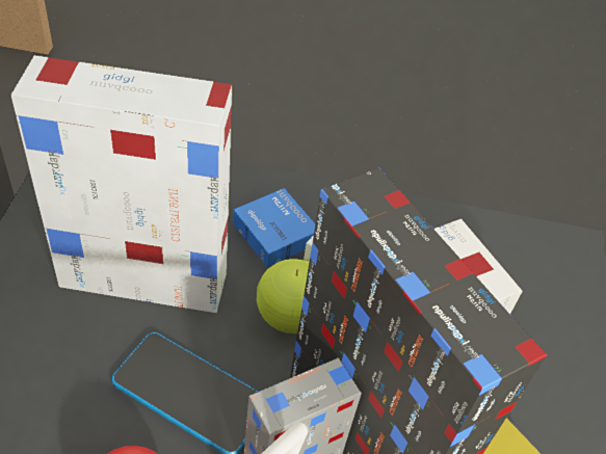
<question>is the box at <407, 344> nearer to camera compared to the spot at <209, 378>
(Y/N)</question>
<answer>Y</answer>
<question>is the spot at <368, 32> nearer to camera compared to the spot at <235, 438>
(Y/N)</question>
<answer>N</answer>
<question>is the spot at <289, 54> nearer to camera compared to the spot at <495, 313>
(Y/N)</question>
<answer>N</answer>
<question>is the spot at <403, 64> nearer to camera compared to the spot at <180, 281>
(Y/N)</question>
<answer>N</answer>
<question>How far is the box at <407, 344> located from the spot at <180, 281>?</question>
<answer>about 36.0 cm</answer>
